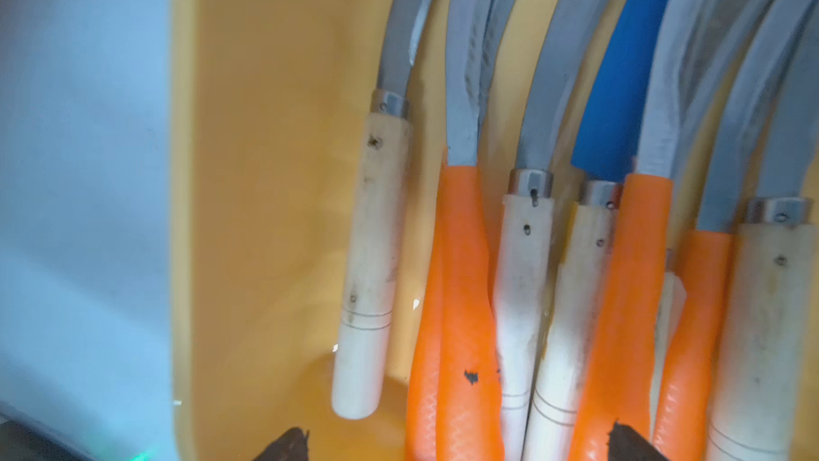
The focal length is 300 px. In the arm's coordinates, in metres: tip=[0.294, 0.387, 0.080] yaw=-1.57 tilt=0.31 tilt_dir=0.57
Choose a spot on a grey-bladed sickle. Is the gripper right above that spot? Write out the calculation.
Grey-bladed sickle: at (759, 76)
Where the gripper would land: (451, 379)
Offset right in the image ≈ 0.101 m
Offset up in the image ≈ 0.108 m
Image right, in the arm's axes = (cos(yaw), sin(yaw)) = (cos(-1.57), sin(-1.57)) = (0.001, -1.000)
Image up, in the arm's axes = (-sin(yaw), cos(yaw)) = (1.000, 0.001)
Move = offset right × image right + offset up × image up = 0.101 × (0.001, -1.000) + 0.108 × (1.000, 0.001) = (0.108, -0.101) m
New position = tip + move = (0.294, 0.387) + (0.108, -0.101) = (0.402, 0.286) m
Distance to move = √(0.108² + (-0.101)²) = 0.148 m
Lined up (within 0.02 m)? 0.148 ≥ 0.02, so no
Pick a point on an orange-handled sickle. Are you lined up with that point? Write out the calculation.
Orange-handled sickle: at (615, 399)
Where the gripper would land: (451, 379)
Offset right in the image ≈ 0.059 m
Offset up in the image ≈ 0.003 m
Image right, in the arm's axes = (cos(yaw), sin(yaw)) = (cos(-1.57), sin(-1.57)) = (0.001, -1.000)
Image up, in the arm's axes = (-sin(yaw), cos(yaw)) = (1.000, 0.001)
Move = offset right × image right + offset up × image up = 0.059 × (0.001, -1.000) + 0.003 × (1.000, 0.001) = (0.003, -0.059) m
New position = tip + move = (0.294, 0.387) + (0.003, -0.059) = (0.297, 0.328) m
Distance to move = √(0.003² + (-0.059)²) = 0.059 m
Lined up (within 0.02 m)? 0.059 ≥ 0.02, so no
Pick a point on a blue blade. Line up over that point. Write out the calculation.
Blue blade: at (606, 146)
Where the gripper would land: (451, 379)
Offset right in the image ≈ 0.056 m
Offset up in the image ≈ 0.087 m
Image right, in the arm's axes = (cos(yaw), sin(yaw)) = (cos(-1.57), sin(-1.57)) = (0.001, -1.000)
Image up, in the arm's axes = (-sin(yaw), cos(yaw)) = (1.000, 0.001)
Move = offset right × image right + offset up × image up = 0.056 × (0.001, -1.000) + 0.087 × (1.000, 0.001) = (0.087, -0.056) m
New position = tip + move = (0.294, 0.387) + (0.087, -0.056) = (0.381, 0.331) m
Distance to move = √(0.087² + (-0.056)²) = 0.103 m
Lined up before the move (within 0.02 m)? 0.103 ≥ 0.02, so no
